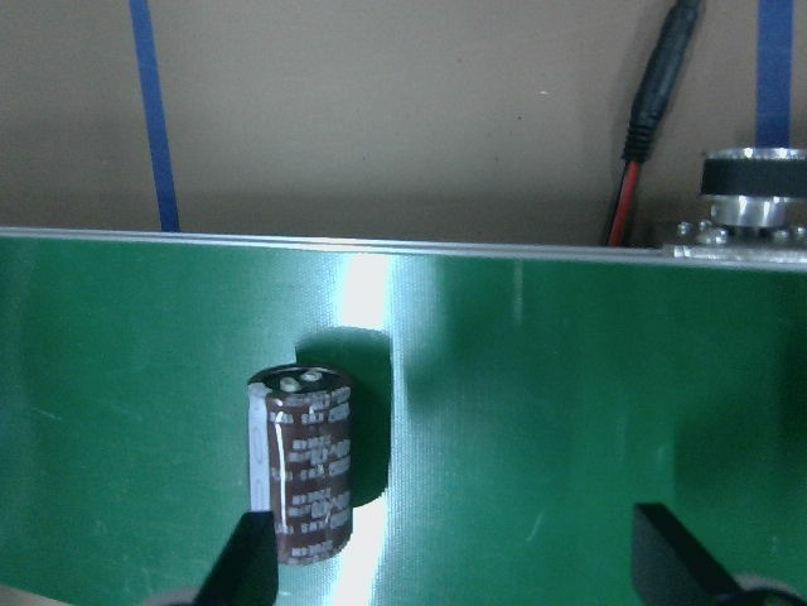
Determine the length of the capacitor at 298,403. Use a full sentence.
At full length, the capacitor at 298,403 measures close to 0.057 m.
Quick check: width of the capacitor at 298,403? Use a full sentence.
For the capacitor at 298,403, the width is 0.029 m.
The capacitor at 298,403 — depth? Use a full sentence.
Looking through the camera, the capacitor at 298,403 is about 0.160 m away.
